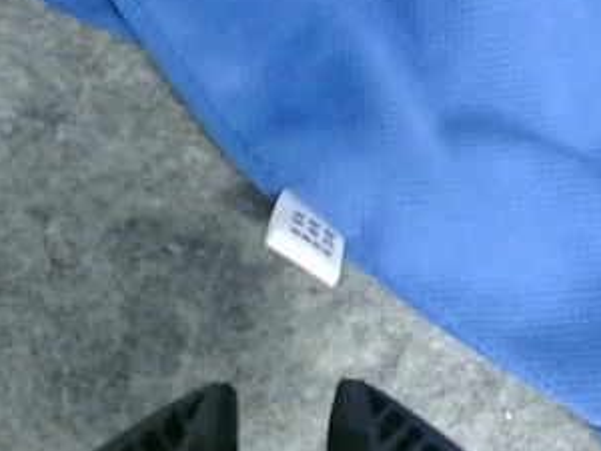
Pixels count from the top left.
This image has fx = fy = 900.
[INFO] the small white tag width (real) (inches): 0.4
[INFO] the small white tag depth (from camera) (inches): 6.6
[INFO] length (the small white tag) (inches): 0.6
